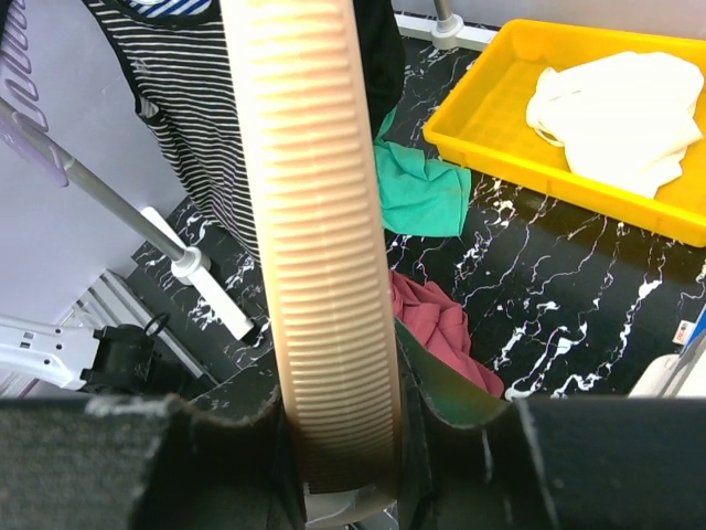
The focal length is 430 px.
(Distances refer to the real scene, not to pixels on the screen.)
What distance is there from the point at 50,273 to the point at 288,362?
0.818m

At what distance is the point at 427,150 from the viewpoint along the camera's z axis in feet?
2.163

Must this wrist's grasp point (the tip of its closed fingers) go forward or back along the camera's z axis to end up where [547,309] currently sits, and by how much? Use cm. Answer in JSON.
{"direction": "forward", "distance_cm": 33.9}

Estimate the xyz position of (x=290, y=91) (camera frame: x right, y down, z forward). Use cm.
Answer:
(-1.1, -2.8, 6.9)

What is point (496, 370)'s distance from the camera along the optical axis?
18.75 inches

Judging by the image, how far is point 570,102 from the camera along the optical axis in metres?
0.575

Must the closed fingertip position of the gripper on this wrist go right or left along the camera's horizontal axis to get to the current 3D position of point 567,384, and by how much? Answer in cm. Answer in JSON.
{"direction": "right", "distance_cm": 22.0}

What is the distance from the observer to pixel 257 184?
0.072m

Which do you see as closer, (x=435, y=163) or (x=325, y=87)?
(x=325, y=87)

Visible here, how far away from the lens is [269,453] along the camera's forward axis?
0.216 ft

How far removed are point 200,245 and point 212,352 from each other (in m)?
0.206

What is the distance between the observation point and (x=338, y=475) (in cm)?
8.8

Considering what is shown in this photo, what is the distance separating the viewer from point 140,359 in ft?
1.690

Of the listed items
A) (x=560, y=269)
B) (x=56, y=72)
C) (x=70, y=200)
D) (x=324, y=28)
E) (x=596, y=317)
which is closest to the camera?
(x=324, y=28)

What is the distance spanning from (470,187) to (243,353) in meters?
0.392

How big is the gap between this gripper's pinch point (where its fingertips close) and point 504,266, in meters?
0.423

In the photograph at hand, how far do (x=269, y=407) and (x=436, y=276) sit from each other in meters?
0.495

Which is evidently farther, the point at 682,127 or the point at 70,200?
the point at 70,200

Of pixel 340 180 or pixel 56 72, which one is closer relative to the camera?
pixel 340 180

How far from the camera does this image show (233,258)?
0.694 metres

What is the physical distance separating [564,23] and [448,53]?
0.602 ft

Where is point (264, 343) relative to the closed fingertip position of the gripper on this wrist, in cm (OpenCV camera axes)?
(-12.7, 8.3, 44.9)

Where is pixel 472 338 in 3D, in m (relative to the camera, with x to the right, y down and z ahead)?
(0.134, 0.080, 0.502)

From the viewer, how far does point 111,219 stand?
0.752m

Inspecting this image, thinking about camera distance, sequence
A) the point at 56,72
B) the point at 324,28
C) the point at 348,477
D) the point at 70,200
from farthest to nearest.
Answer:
the point at 70,200 > the point at 56,72 > the point at 348,477 > the point at 324,28

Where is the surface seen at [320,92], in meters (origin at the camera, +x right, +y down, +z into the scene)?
(-0.006, -0.029, 0.069)

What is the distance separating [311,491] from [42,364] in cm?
48.7
